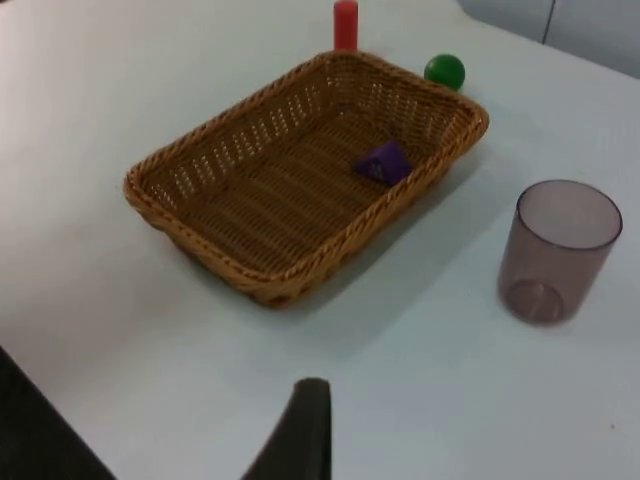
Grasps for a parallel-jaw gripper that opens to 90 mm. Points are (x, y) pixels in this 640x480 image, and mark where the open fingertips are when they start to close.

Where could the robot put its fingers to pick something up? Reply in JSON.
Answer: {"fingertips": [[494, 223], [624, 265]]}

